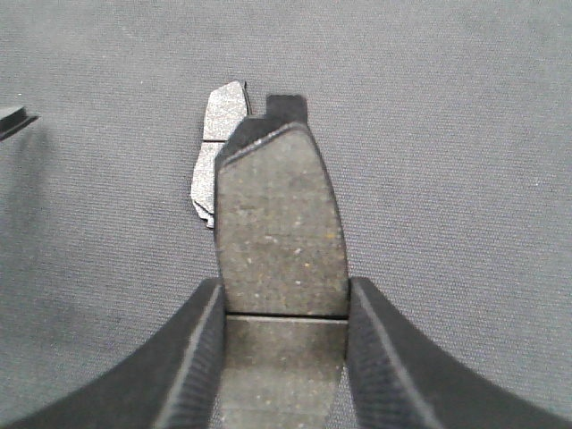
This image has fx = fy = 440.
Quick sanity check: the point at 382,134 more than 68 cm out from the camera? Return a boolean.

False

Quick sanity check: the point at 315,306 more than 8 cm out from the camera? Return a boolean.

True

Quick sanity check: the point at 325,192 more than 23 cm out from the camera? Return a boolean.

False

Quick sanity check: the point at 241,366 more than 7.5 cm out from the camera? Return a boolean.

True

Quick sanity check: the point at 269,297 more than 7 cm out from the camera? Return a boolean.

True

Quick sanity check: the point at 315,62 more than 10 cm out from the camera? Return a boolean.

True

